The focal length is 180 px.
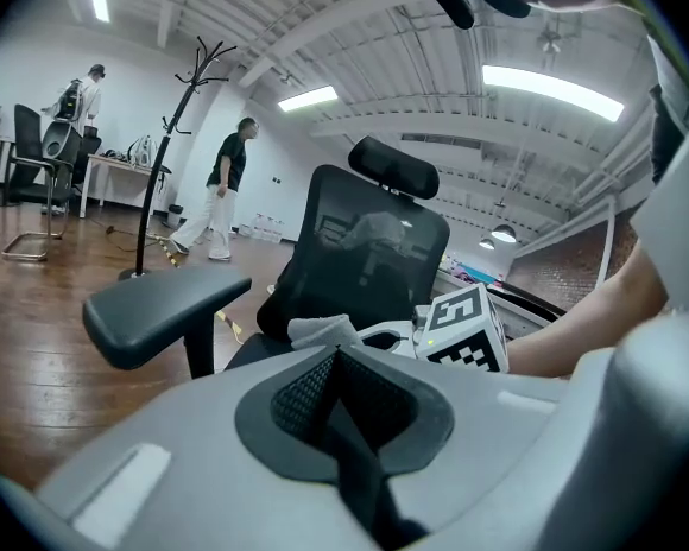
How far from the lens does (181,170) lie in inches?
75.41

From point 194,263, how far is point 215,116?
2.54 meters

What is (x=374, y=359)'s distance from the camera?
3.62 inches

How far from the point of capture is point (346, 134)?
3.38m

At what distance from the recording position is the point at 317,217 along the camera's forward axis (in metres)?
0.49

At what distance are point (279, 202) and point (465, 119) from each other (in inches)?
147.61

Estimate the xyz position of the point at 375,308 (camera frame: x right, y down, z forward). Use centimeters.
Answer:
(8.9, 9.3, 50.5)

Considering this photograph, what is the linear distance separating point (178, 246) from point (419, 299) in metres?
2.27

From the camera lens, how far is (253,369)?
76 millimetres

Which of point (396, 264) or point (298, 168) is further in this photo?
point (298, 168)

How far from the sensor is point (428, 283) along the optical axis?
1.799ft

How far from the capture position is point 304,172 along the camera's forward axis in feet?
12.44

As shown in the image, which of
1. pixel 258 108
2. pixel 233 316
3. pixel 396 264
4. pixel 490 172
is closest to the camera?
pixel 396 264

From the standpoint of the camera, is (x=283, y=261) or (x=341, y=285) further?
(x=283, y=261)

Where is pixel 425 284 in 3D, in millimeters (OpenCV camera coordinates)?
(258, 31, 546)

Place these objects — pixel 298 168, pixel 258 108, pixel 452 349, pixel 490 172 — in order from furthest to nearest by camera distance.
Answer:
1. pixel 298 168
2. pixel 490 172
3. pixel 258 108
4. pixel 452 349

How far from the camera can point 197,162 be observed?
2008mm

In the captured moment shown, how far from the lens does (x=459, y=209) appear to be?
14.888ft

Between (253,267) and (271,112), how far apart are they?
316.4cm

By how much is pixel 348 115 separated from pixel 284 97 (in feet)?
4.18

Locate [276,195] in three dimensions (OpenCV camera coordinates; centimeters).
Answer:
(-148.5, -174.5, 349.6)

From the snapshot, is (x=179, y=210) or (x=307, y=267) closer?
(x=307, y=267)

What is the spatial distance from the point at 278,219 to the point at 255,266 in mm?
2121
